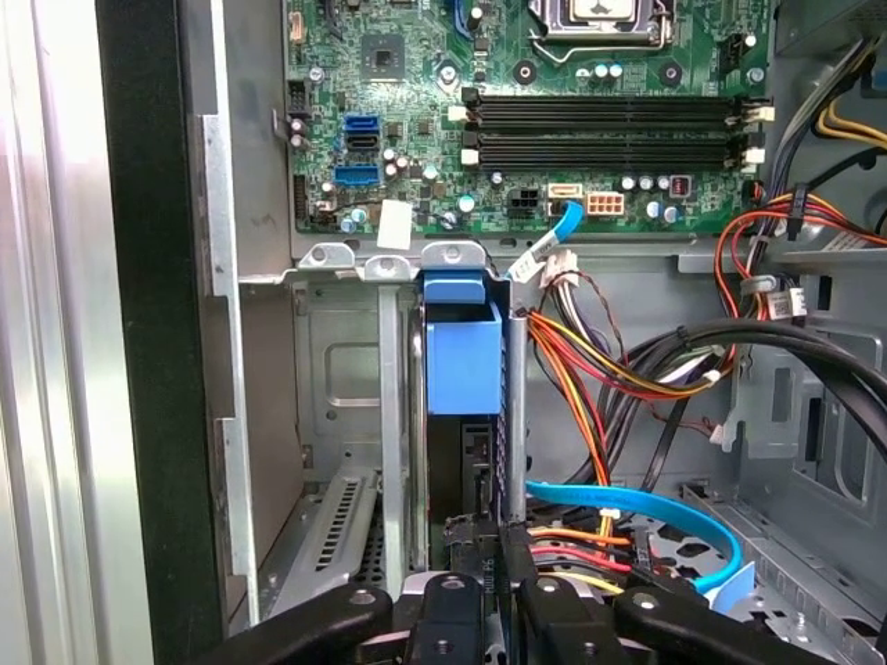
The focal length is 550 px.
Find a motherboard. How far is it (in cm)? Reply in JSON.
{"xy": [488, 114], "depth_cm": 27.9}
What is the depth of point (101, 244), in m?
0.306
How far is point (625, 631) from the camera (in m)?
0.101
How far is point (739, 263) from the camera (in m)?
0.283
